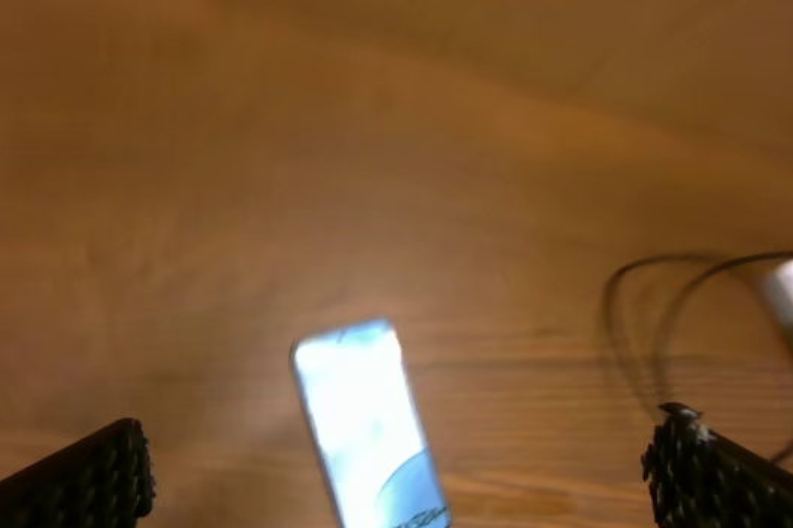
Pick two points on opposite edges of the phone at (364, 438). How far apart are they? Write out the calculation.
Physical size ≈ 7.6 cm
Opposite edges: (319, 452), (420, 422)
Apparent size = √((420 − 319)² + (452 − 422)²) = 105 px
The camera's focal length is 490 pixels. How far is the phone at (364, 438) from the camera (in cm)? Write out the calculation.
Depth = focal length × physical size ÷ apparent size = 490 × 7.6 ÷ 105 = 35.5 cm
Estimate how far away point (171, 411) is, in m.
0.33
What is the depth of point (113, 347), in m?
0.33
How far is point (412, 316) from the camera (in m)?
0.39
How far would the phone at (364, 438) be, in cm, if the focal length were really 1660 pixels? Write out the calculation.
Depth = focal length × physical size ÷ apparent size = 1660 × 7.6 ÷ 105 = 120.2 cm
